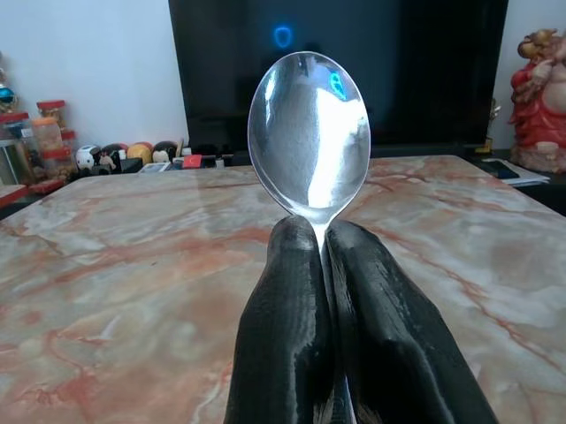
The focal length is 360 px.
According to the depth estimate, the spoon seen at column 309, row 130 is 11.6 centimeters from the camera.
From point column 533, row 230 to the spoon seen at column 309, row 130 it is 43.0 centimeters.
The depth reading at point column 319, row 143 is 11.6 centimeters.
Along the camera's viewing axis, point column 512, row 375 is 23.7 centimeters out.
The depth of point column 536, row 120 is 109.7 centimeters.
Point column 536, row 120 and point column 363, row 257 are 131.2 centimeters apart.
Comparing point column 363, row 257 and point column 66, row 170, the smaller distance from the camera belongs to point column 363, row 257.
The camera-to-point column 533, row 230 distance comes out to 42.5 centimeters.
